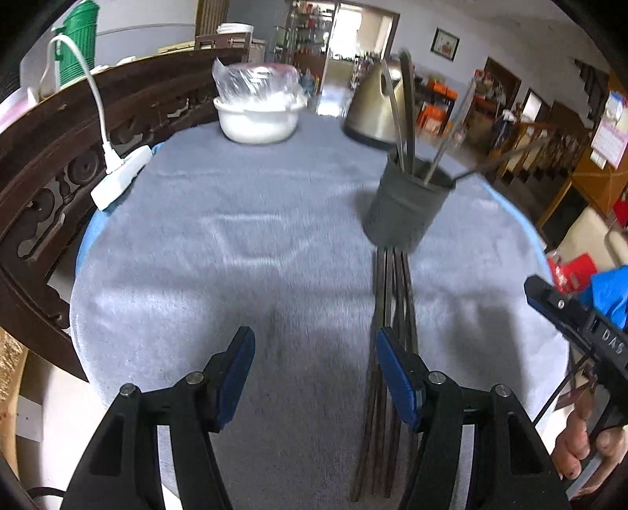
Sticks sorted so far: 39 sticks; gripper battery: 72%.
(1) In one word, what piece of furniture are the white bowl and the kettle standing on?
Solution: Table
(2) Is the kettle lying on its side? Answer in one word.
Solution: No
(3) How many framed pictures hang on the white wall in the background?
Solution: There is one framed picture on the wall.
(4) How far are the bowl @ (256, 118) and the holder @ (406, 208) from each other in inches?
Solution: About 11.9 inches
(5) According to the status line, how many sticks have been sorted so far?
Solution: 39 sticks
